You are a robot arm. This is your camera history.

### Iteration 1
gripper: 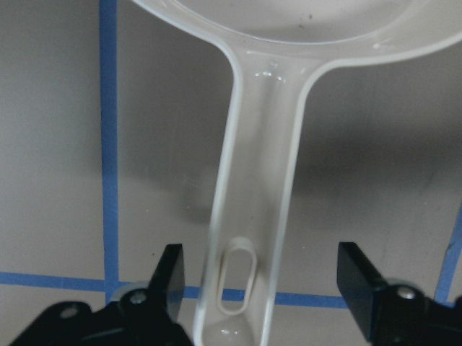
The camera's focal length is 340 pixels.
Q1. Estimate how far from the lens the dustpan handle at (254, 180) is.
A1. 14.7 cm.


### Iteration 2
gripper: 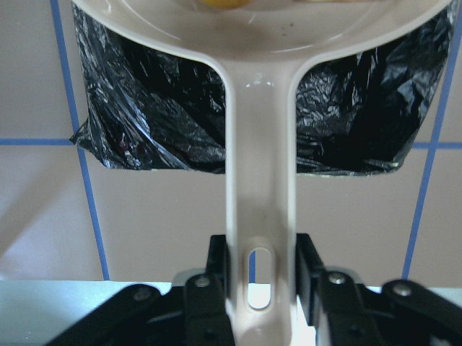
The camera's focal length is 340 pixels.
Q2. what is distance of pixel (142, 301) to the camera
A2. 10.1 cm.

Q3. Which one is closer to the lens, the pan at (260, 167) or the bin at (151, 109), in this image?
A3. The pan.

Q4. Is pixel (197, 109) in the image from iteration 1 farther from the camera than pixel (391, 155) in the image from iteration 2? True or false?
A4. False.

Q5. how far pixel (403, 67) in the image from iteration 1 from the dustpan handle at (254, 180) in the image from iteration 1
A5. 12.7 cm.

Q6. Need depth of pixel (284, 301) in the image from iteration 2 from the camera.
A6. 14.4 cm.

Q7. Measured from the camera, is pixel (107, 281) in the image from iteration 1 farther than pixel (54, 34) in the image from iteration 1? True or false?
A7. True.

